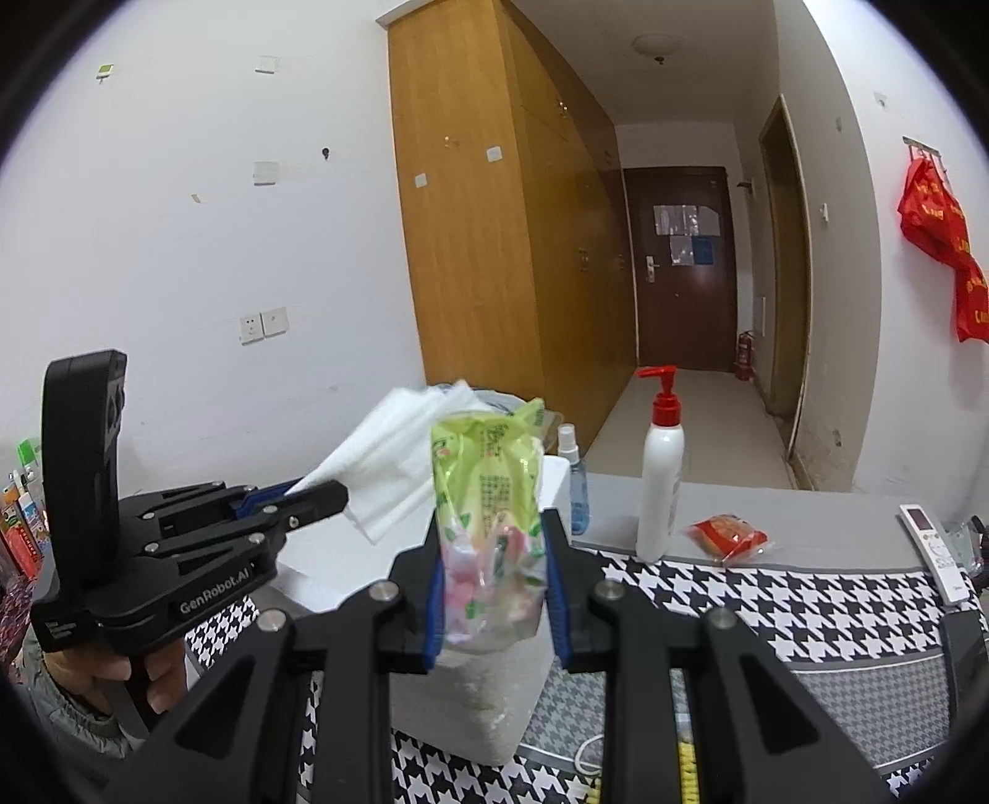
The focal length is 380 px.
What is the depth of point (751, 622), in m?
0.247
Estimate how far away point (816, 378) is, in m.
1.321
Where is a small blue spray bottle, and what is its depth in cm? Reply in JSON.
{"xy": [568, 439], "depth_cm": 39.2}
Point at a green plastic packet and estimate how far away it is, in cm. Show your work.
Pixel: (486, 456)
Edges: (437, 526), (540, 525)
Size in pixels = √((540 - 437)² + (526 - 525)²) = 103 px
True size ≈ 2.8 cm
Depth = focal length × true size / size in pixels = 380 × 2.8 / 103 = 10.3 cm
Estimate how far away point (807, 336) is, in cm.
144.4
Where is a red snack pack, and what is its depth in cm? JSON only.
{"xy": [726, 537], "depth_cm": 33.2}
